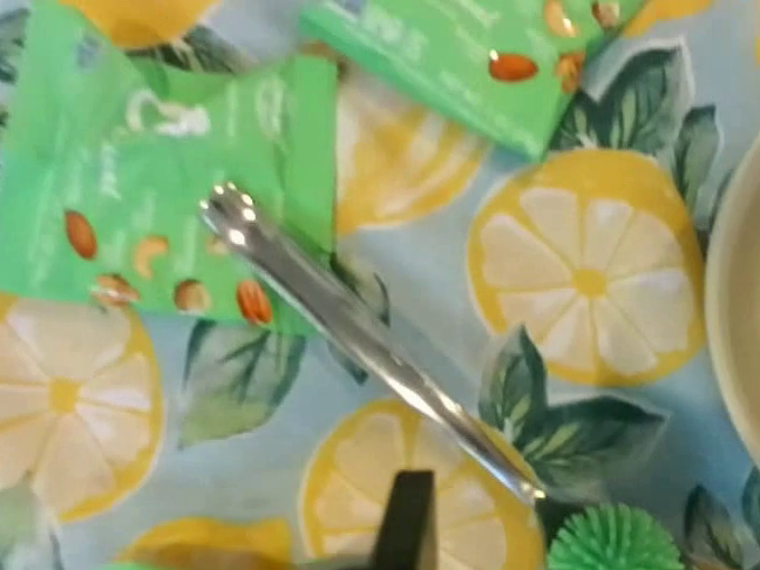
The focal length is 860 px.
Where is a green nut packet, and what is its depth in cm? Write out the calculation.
Position in the image: (158, 169)
Edge pixels: (149, 312), (185, 70)
Apparent span = √((185 - 149)² + (312 - 70)²) = 245 px
Actual span ≈ 7.6 cm
Depth = focal length · actual span / apparent span = 860 · 7.6 / 245 = 26.7 cm
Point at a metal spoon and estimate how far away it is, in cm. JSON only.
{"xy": [365, 338], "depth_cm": 26.7}
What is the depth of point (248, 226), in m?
0.268
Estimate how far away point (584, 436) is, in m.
0.274
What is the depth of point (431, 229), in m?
0.275
